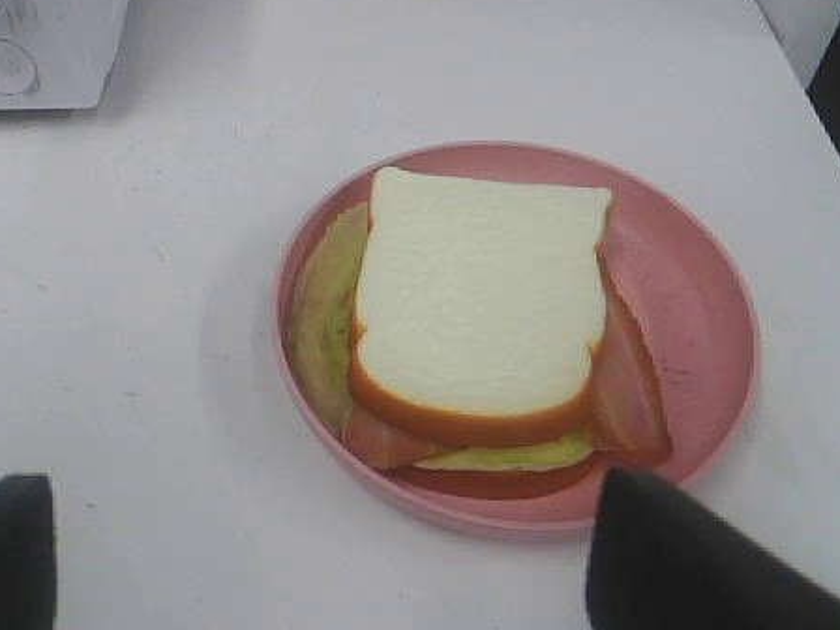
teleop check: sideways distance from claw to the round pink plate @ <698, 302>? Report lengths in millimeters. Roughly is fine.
The TCP must translate sideways to align with the round pink plate @ <698, 302>, by 177 mm right.
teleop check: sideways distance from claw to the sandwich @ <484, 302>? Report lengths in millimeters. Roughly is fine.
The TCP must translate sideways to align with the sandwich @ <484, 302>, by 71 mm right.
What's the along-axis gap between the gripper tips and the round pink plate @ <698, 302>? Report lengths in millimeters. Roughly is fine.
In the pointing direction, the distance still to close between the jaws and the round pink plate @ <698, 302> is 295 mm.
